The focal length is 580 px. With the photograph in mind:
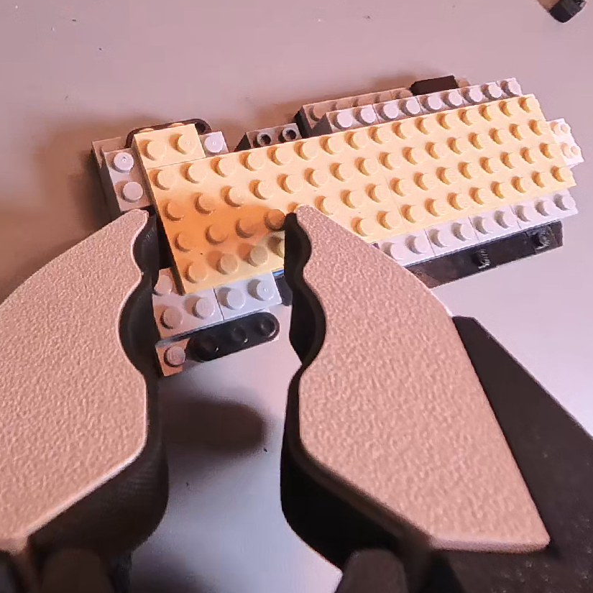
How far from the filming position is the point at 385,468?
0.07 metres

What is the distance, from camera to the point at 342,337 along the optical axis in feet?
0.30

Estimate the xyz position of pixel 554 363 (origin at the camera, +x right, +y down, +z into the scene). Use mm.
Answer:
(78, 20, 194)

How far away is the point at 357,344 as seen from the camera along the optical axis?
9.2cm

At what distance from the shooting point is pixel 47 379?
80 mm

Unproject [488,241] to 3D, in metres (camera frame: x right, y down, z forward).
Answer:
(0.055, -0.017, 0.179)

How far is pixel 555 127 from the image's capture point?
0.644 feet

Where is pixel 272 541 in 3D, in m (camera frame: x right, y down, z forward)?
(-0.007, 0.059, 0.148)

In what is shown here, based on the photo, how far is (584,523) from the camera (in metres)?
0.07

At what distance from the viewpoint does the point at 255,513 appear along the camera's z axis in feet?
0.48

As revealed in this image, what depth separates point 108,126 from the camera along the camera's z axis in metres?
0.15

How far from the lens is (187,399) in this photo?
146 millimetres
